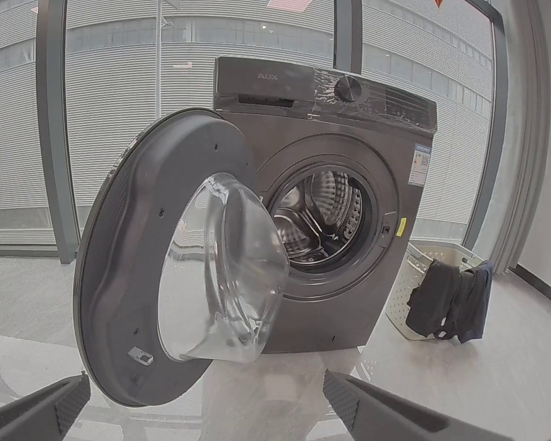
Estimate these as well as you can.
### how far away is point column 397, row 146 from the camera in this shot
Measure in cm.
Somewhere near 63.9 centimetres.

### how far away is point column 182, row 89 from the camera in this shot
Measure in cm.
Somewhere near 111.3 centimetres.

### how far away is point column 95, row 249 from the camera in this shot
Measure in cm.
Somewhere near 16.8 centimetres.

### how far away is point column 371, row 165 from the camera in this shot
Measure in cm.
Somewhere near 64.6 centimetres.

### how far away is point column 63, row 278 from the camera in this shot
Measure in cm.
Somewhere near 92.1 centimetres.

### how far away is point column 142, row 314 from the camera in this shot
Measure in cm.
Somewhere near 21.0 centimetres.

